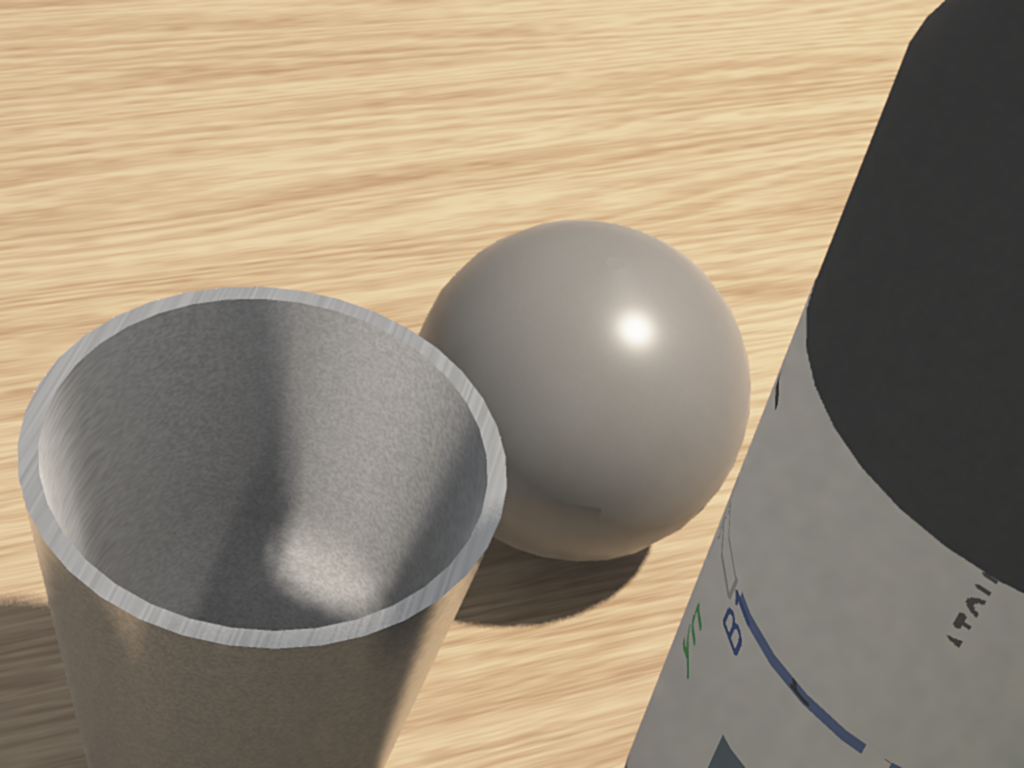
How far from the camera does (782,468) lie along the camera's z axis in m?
0.22

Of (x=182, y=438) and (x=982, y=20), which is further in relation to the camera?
(x=182, y=438)

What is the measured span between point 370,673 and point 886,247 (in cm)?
10.9

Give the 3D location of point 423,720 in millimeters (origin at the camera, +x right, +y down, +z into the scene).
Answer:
(-17, 66, 343)

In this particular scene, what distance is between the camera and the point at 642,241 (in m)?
0.35

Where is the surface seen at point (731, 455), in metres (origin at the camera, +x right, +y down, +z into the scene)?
(0.044, 0.014, 0.351)

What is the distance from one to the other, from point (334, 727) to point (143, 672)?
3.2cm

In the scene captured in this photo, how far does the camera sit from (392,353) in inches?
11.48

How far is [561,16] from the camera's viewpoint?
20.87 inches

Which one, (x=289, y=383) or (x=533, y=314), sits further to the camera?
(x=533, y=314)

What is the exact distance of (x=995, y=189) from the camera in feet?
0.56

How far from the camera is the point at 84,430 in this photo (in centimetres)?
28.2

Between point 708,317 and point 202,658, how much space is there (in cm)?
13.9

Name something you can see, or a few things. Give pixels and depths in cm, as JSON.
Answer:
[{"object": "cup", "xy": [254, 525], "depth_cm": 32.1}]

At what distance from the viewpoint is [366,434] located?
0.30 metres

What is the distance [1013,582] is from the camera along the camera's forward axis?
0.19 meters

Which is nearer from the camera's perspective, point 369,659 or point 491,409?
point 369,659

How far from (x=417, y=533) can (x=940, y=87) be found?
146 millimetres
